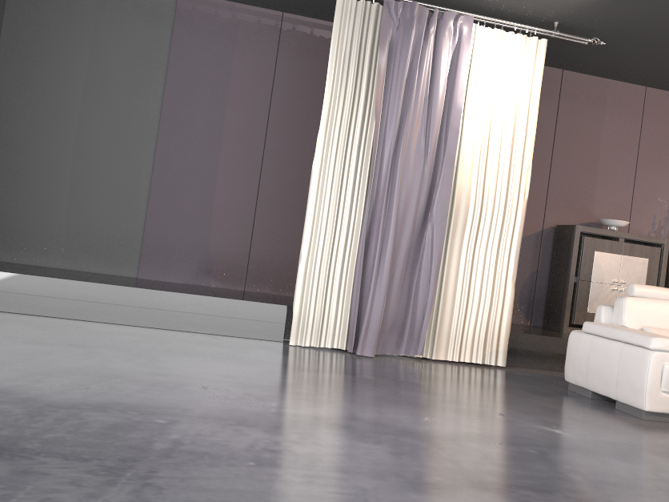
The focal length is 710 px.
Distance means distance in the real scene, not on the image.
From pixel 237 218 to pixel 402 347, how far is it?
79.5 inches

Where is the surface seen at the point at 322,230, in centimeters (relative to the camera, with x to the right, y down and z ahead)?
(-9, -17, 570)

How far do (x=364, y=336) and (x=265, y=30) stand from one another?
3.11 meters

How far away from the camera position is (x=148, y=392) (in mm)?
3394

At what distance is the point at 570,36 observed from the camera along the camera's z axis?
6077 millimetres

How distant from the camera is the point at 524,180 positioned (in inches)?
241

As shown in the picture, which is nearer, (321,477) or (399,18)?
(321,477)

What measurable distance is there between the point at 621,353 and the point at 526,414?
1.03m

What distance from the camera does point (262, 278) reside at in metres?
6.77

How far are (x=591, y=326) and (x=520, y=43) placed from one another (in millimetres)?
2490

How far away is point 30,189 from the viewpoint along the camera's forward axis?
6263mm

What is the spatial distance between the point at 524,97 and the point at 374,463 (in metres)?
4.20

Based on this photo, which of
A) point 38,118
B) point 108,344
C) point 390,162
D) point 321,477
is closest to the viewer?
point 321,477

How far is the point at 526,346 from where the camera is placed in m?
6.32

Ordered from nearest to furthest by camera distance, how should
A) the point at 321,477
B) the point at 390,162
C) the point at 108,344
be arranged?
1. the point at 321,477
2. the point at 108,344
3. the point at 390,162

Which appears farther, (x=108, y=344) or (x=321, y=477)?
(x=108, y=344)

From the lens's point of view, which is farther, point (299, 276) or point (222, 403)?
point (299, 276)

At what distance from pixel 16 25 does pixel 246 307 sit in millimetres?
3296

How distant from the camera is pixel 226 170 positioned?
21.8 ft

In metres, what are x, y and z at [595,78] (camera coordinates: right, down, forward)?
(2.77, -1.82, 7.54)

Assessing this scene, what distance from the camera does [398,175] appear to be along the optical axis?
222 inches

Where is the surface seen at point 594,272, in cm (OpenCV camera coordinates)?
(258, 21, 713)

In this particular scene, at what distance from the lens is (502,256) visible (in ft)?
19.9
